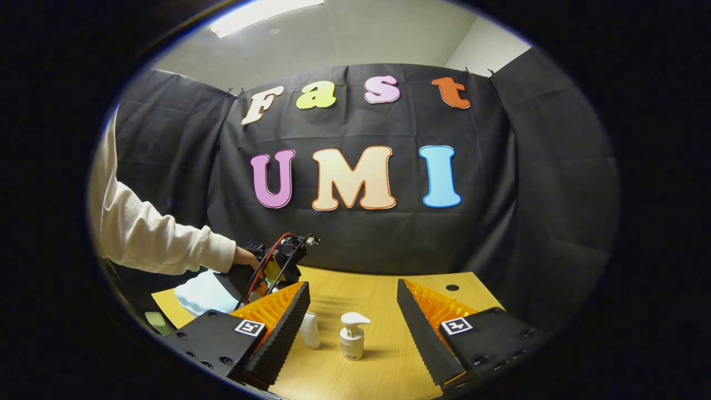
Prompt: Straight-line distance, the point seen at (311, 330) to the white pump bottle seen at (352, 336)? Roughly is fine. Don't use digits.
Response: Nine centimetres

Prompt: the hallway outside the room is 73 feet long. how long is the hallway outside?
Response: 73 feet

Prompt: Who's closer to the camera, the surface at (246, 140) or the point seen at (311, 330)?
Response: The point seen at (311, 330)

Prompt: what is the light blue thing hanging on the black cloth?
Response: it's a big letter i.

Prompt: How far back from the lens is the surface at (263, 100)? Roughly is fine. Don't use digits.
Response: Eighty-eight centimetres

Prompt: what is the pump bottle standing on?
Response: it's standing on the wooden table.

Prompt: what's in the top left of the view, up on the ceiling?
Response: it's a bright ceiling light.

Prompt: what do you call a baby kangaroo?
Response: a joey

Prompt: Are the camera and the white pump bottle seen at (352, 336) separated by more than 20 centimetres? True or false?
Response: True

